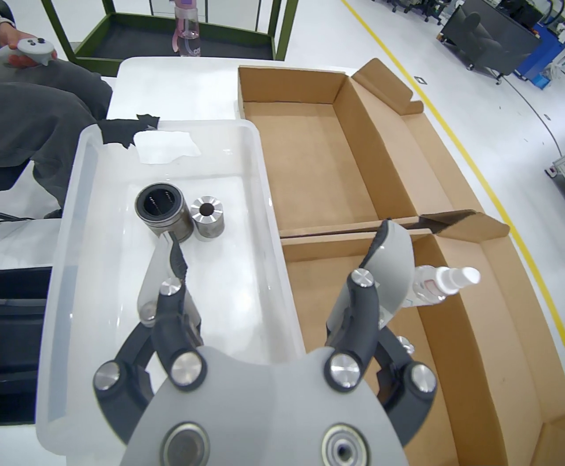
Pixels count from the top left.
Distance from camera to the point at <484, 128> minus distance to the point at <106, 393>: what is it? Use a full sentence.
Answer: Compared with the point at <106, 393>, the point at <484, 128> is farther from the lens by 1.733 m.
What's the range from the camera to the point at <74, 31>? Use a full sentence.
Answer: From where the picture was taken, the point at <74, 31> is about 1.379 m away.
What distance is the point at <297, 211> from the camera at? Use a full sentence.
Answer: The estimated depth of the point at <297, 211> from the camera is 0.333 m.
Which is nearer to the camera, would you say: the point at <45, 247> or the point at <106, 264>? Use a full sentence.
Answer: Of the point at <106, 264> and the point at <45, 247>, the one nearer the lens is the point at <106, 264>.
